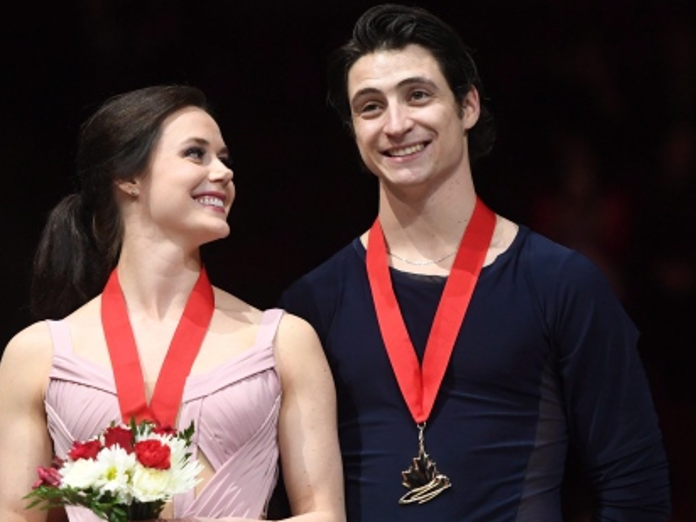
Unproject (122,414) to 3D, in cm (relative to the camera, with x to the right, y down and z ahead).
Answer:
(-50, 34, 835)

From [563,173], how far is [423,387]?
646cm

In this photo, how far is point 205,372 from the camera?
8.51 metres

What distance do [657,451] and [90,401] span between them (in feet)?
4.78

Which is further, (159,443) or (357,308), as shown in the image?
(357,308)

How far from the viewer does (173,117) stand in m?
8.91

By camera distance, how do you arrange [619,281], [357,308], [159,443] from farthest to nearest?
1. [619,281]
2. [357,308]
3. [159,443]

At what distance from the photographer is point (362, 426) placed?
899 centimetres

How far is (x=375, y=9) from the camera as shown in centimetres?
929

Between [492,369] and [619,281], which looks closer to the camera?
[492,369]

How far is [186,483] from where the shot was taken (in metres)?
7.74

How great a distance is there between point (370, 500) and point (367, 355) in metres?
0.37

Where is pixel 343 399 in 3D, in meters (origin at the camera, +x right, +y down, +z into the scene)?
(-0.01, 0.33, 9.07)

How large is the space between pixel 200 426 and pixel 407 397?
26.6 inches

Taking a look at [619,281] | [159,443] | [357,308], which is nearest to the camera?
[159,443]

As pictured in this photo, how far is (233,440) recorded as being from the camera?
8.45 metres

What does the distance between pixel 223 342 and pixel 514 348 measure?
28.6 inches

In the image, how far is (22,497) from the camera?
824cm

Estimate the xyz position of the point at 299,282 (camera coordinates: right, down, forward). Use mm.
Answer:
(-120, 55, 9484)

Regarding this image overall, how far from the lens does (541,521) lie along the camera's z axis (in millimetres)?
8889

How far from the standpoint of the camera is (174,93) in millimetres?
8957

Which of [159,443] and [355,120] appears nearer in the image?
[159,443]

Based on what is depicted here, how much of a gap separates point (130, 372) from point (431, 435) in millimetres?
821
